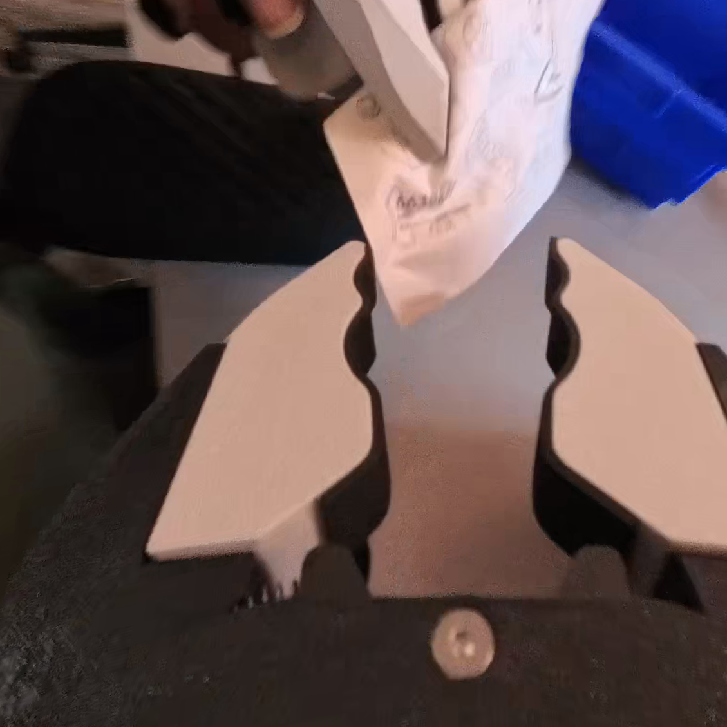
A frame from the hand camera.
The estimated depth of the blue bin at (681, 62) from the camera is 19 inches.
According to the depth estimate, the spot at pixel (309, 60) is 6 inches from the camera.
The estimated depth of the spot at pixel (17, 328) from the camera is 9 inches.
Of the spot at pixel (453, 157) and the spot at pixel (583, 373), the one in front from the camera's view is the spot at pixel (583, 373).
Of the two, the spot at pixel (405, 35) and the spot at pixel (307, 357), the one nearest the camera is the spot at pixel (307, 357).
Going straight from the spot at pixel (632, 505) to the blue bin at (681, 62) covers 25 inches.
